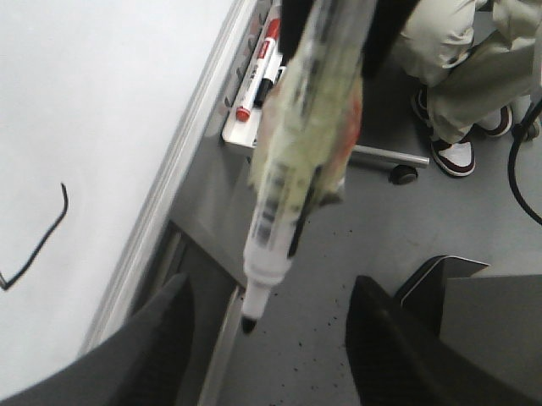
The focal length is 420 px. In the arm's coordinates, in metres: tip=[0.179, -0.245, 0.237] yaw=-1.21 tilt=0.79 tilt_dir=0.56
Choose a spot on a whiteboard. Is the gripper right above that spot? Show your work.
Whiteboard: pixel (100, 74)
Spot straight below the gripper: (272, 307)
Gap right in the image ≈ -0.118 m
Gap up in the image ≈ 0.145 m
Image right, in the arm's axes = (cos(yaw), sin(yaw)) = (cos(-1.21), sin(-1.21)) = (0.353, -0.936)
Image up, in the arm's axes = (-sin(yaw), cos(yaw)) = (0.936, 0.353)
Move = gap right · image right + gap up · image up = -0.118 · (0.353, -0.936) + 0.145 · (0.936, 0.353) = (0.094, 0.162) m
New position = tip + move = (0.179, -0.245) + (0.094, 0.162) = (0.273, -0.083) m
Distance to move = √(0.094² + 0.162²) = 0.187 m
Lined up (within 0.02 m)? 0.187 ≥ 0.02, so no
